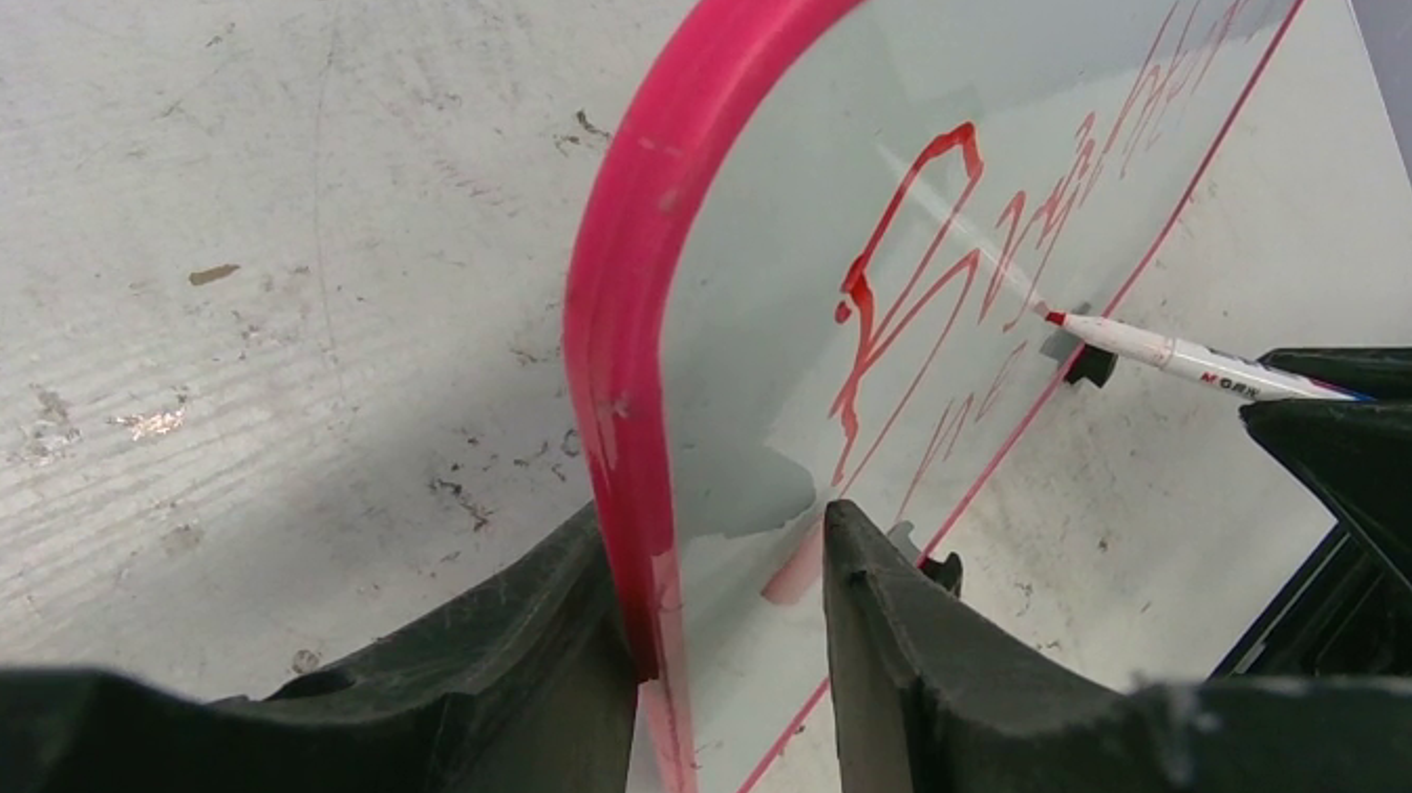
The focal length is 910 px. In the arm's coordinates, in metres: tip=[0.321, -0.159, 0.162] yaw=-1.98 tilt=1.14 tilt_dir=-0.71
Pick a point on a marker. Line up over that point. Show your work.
Marker: pixel (1175, 357)
Where the gripper would land: (729, 515)
Offset right in the image ≈ 0.141 m
Offset up in the image ≈ 0.046 m
Image right, in the arm's axes = (cos(yaw), sin(yaw)) = (cos(-1.98), sin(-1.98)) = (-0.398, -0.917)
Image up, in the arm's axes = (-sin(yaw), cos(yaw)) = (0.917, -0.398)
Move = offset right × image right + offset up × image up = 0.141 × (-0.398, -0.917) + 0.046 × (0.917, -0.398) = (-0.014, -0.148) m
Goal = tip + move = (0.321, -0.159) + (-0.014, -0.148) = (0.307, -0.307) m
Length of the move = √((-0.014)² + (-0.148)²) = 0.149 m
Lined up already (within 0.02 m)? 0.149 ≥ 0.02, so no
